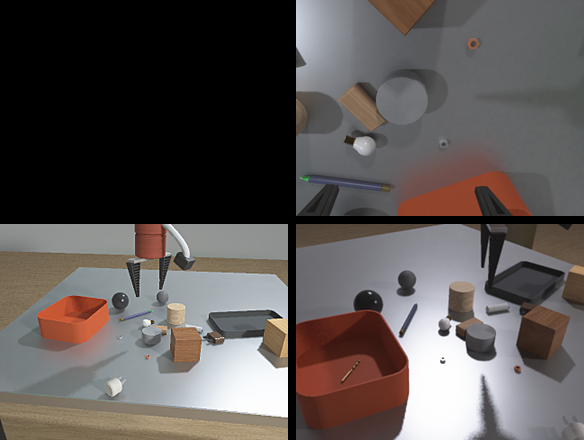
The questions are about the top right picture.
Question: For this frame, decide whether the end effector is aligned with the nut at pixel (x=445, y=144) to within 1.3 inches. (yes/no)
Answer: No

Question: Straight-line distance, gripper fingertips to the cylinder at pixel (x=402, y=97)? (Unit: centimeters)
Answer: 10.4 centimeters

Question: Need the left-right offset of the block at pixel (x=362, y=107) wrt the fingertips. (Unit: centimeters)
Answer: Left: 4.9 centimeters

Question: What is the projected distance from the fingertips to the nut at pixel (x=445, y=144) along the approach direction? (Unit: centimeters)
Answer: 12.9 centimeters

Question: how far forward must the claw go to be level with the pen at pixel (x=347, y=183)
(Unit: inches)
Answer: 4.7 inches

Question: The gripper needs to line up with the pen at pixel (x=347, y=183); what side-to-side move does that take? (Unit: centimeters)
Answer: Left: 8.4 centimeters

